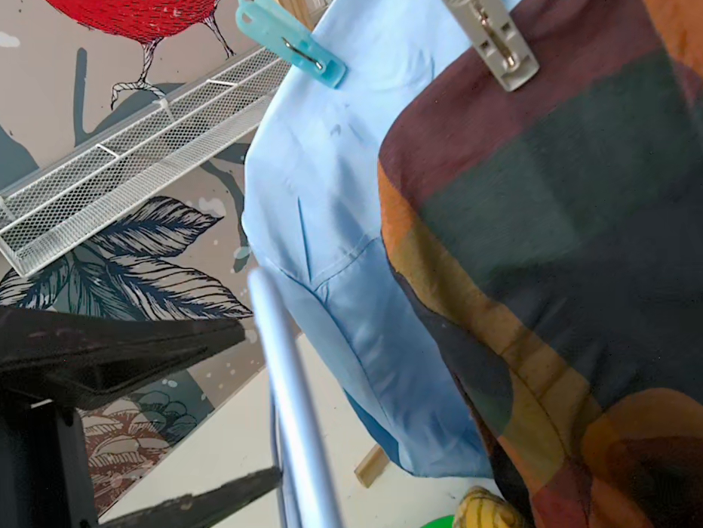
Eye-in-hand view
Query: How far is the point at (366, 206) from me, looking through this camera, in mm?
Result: 298mm
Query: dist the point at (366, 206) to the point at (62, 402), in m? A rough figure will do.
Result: 0.18m
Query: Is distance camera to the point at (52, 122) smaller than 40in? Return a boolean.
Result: True
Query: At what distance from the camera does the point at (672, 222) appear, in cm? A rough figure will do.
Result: 20cm
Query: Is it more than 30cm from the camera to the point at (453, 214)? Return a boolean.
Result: False
